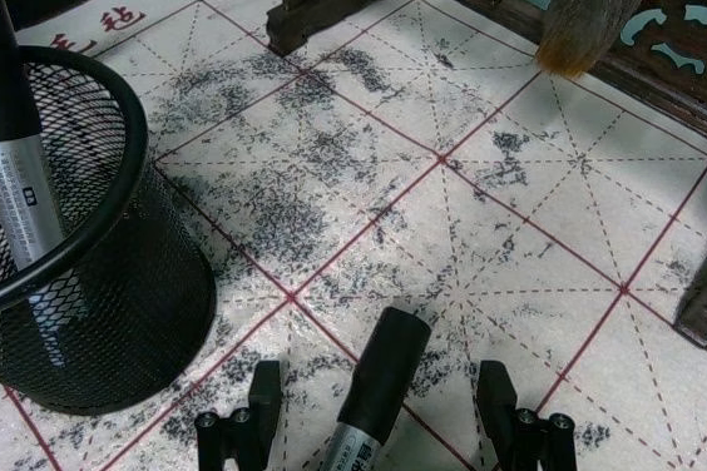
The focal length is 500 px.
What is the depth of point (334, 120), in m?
0.257
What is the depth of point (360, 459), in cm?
15.8
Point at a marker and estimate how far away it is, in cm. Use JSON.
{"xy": [377, 397], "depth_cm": 16.7}
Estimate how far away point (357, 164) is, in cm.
24.1
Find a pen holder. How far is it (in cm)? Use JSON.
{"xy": [79, 295], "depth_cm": 12.2}
